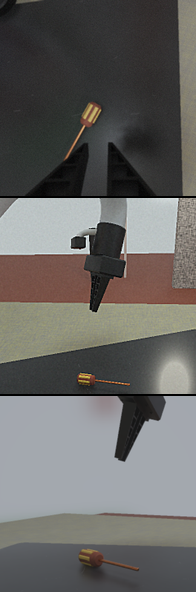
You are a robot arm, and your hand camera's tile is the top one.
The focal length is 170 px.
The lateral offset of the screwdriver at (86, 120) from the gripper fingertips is 0.03 metres left.
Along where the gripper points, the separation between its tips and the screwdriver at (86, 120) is 0.14 metres.
